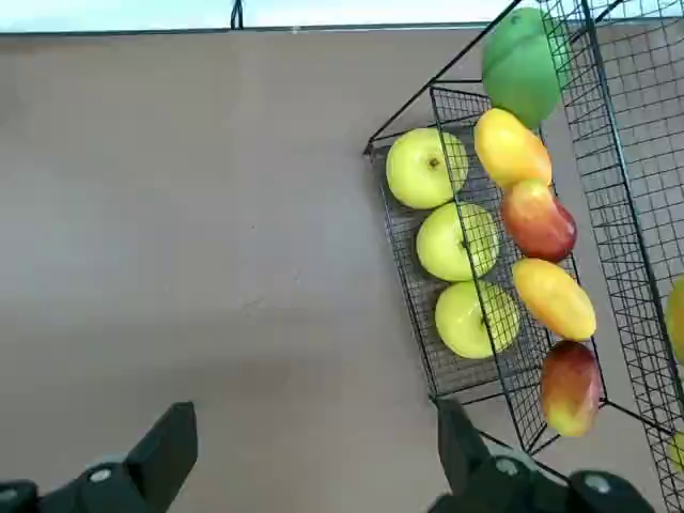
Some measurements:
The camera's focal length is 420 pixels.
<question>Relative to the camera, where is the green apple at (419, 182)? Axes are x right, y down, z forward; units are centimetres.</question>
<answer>(10.0, -10.0, 54.5)</answer>
